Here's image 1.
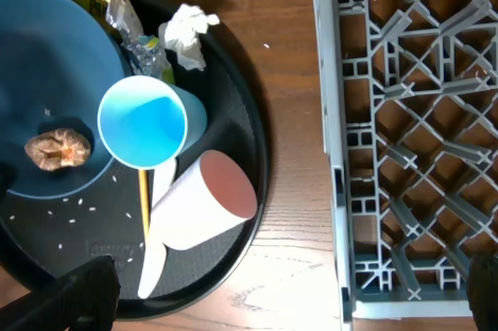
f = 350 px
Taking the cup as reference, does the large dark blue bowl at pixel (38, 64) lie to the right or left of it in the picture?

Left.

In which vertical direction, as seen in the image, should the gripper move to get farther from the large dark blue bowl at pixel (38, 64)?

Down.

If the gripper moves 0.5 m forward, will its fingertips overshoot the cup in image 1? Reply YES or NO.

YES.

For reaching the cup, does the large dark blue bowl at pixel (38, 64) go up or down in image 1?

Down.

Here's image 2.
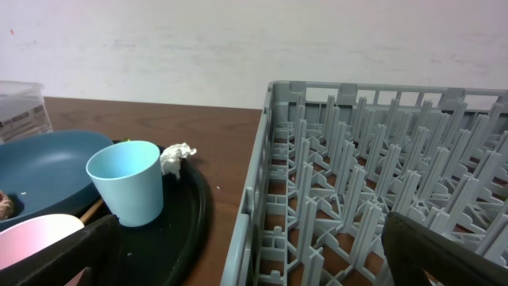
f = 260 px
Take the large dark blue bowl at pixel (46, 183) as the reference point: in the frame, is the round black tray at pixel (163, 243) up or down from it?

Down.

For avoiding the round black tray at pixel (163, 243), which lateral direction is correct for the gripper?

Right.

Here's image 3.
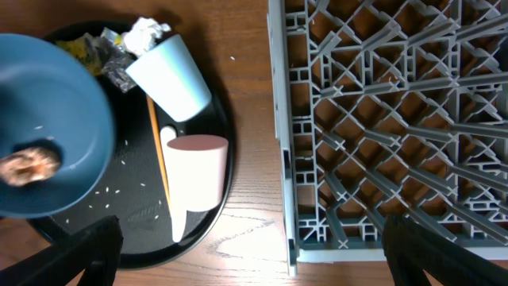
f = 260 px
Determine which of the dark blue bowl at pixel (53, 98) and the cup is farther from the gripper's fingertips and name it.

The dark blue bowl.

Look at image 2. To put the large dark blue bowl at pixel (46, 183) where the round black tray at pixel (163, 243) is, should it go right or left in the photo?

Right.

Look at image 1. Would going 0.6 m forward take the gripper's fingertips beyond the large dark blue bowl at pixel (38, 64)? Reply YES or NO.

YES.

